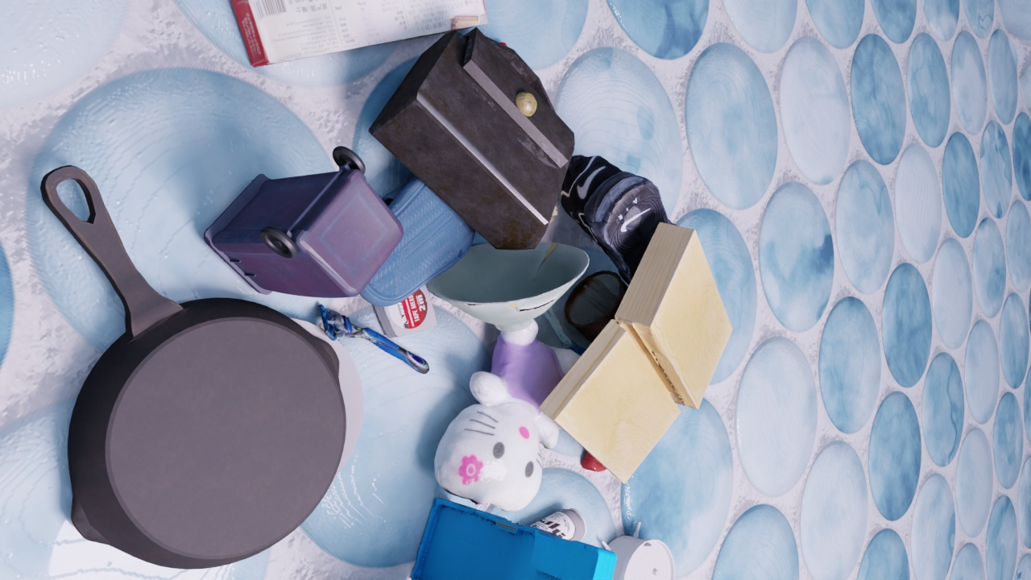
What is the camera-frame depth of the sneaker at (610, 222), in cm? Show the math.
Opposite edges: (572, 156), (647, 247)
Physical span parallel to the image plane ≈ 14.7 cm
Span in the image = √((647 − 572)² + (247 − 156)²) = 118 px
Focal length ≈ 740 px
Depth = focal length × physical span / span in the image = 740 × 14.7 / 118 = 92.2 cm
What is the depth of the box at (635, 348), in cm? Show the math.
Opposite edges: (695, 231), (565, 432)
Physical span parallel to the image plane ≈ 28.1 cm
Span in the image = √((695 − 565)² + (432 − 231)²) = 239 px
Depth = focal length × physical span / span in the image = 740 × 28.1 / 239 = 87.0 cm
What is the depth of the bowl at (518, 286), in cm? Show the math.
Opposite edges: (427, 288), (589, 258)
Physical span parallel to the image plane ≈ 17.3 cm
Span in the image = √((589 − 427)² + (288 − 258)²) = 165 px
Depth = focal length × physical span / span in the image = 740 × 17.3 / 165 = 77.6 cm
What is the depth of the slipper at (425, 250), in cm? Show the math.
Opposite edges: (450, 208), (362, 297)
Physical span parallel to the image plane ≈ 12.9 cm
Span in the image = √((450 − 362)² + (297 − 208)²) = 125 px
Depth = focal length × physical span / span in the image = 740 × 12.9 / 125 = 76.4 cm
